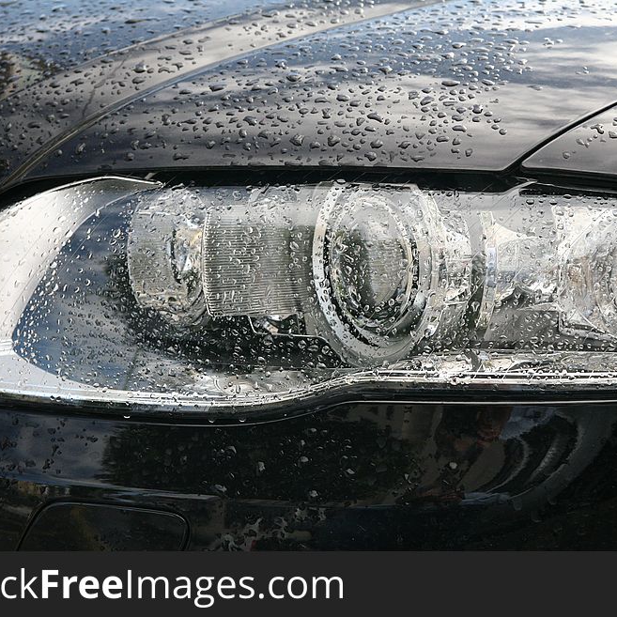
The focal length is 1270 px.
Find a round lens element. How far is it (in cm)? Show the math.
Location: (384, 273)
Endpoints: (380, 363), (390, 187)
Size in the image = sqrt((390 - 380)**2 + (363 - 187)**2) = 176 px
True size ~ 13.0 cm
Distance from the camera = focal length * true size / size in the image = 1270 * 13.0 / 176 = 93.8 cm
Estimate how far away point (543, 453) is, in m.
0.910
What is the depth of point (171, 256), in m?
0.972
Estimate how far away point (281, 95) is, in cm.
98.5
